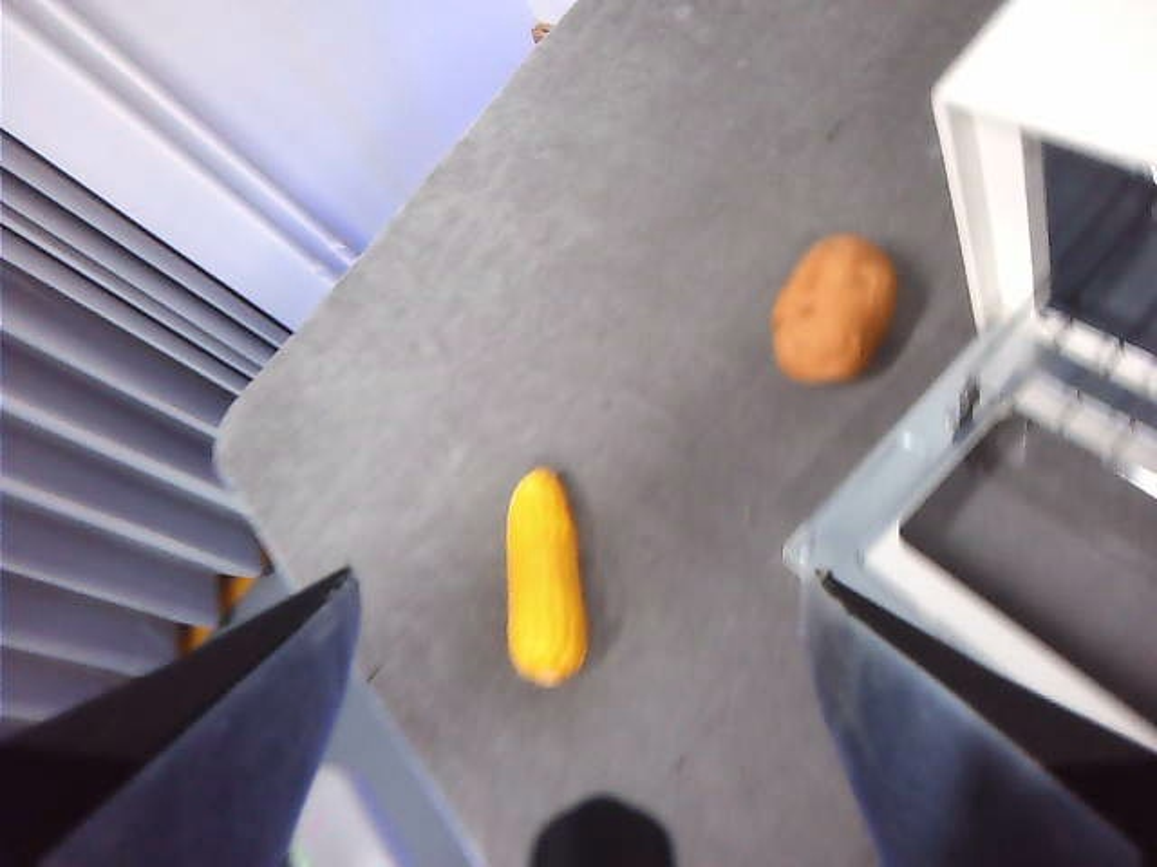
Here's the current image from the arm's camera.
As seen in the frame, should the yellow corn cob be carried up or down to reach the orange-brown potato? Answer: up
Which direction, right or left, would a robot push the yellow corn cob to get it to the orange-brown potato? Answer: right
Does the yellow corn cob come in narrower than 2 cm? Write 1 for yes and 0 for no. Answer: 0
